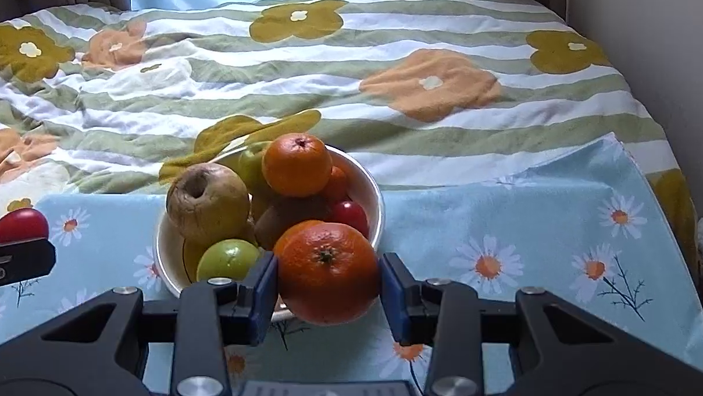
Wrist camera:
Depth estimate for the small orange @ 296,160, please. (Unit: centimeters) 34.7 centimeters
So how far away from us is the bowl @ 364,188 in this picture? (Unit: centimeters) 38.3 centimeters
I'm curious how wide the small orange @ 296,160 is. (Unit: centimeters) 5.7 centimeters
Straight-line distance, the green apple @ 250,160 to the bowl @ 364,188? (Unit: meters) 0.106 meters
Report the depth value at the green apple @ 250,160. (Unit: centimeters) 39.3 centimeters
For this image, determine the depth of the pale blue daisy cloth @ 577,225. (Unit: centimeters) 35.0 centimeters
